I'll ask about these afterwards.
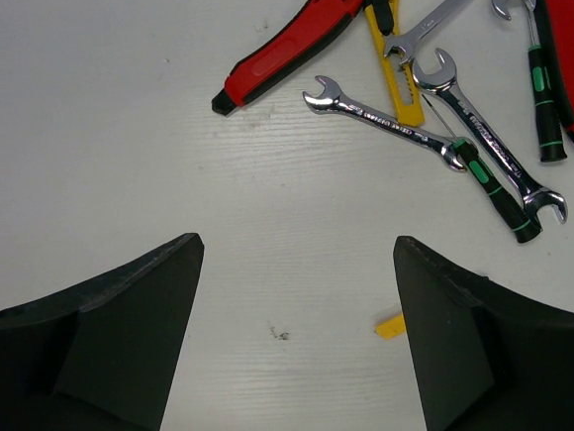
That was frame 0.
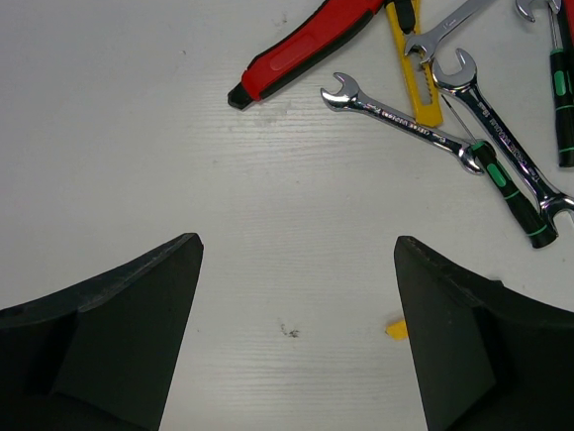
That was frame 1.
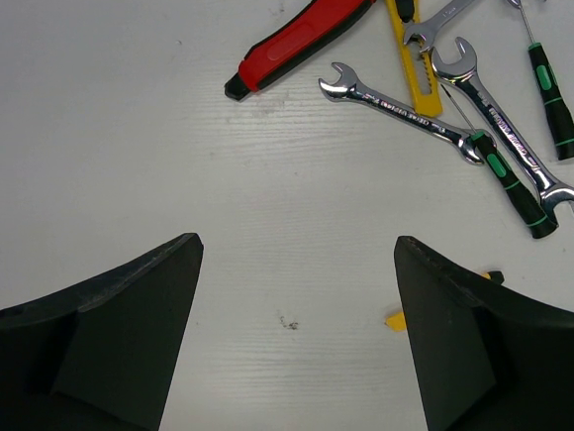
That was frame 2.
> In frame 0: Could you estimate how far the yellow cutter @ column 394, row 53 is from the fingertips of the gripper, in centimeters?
24.3
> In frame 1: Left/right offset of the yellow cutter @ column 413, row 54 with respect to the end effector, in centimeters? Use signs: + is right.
+9.2
